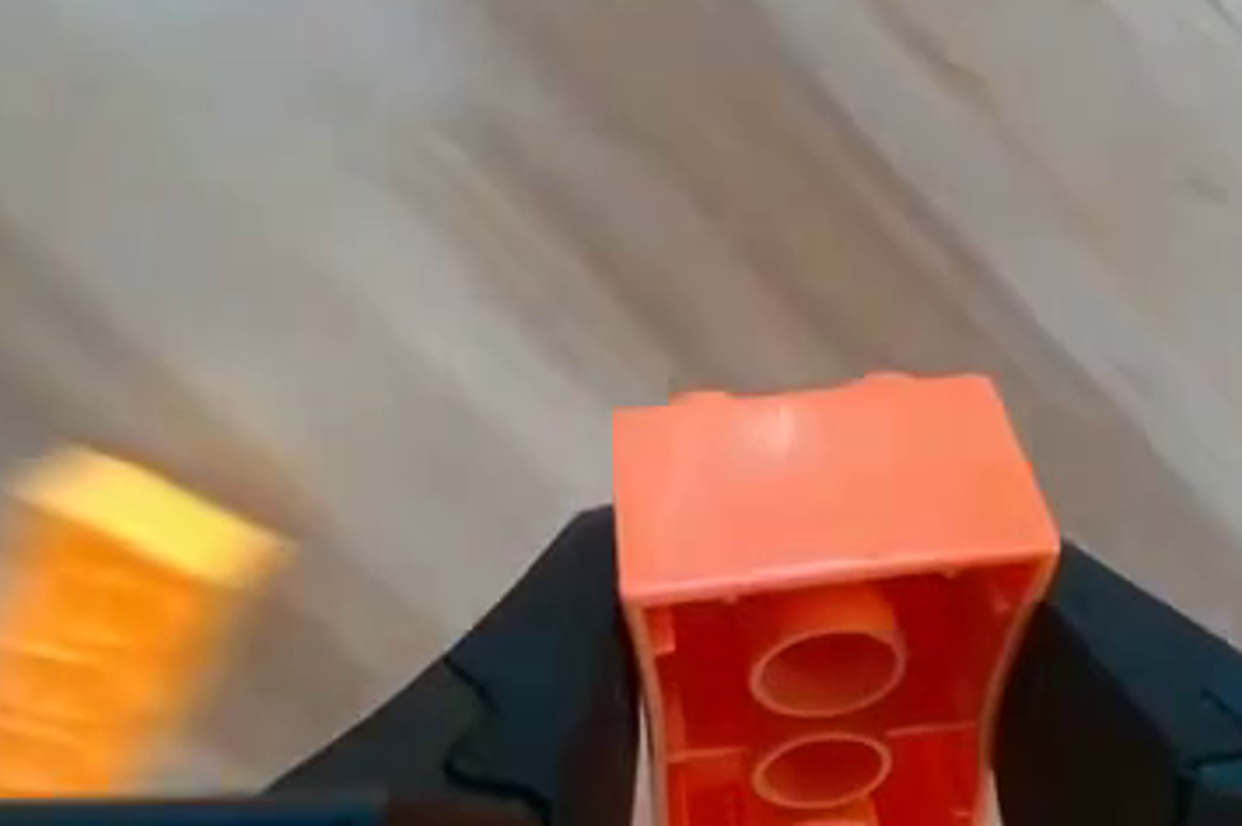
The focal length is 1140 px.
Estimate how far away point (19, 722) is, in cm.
18.5
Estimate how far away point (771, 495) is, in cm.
8.8
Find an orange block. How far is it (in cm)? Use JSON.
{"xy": [834, 533], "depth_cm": 8.4}
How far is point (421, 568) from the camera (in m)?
0.20
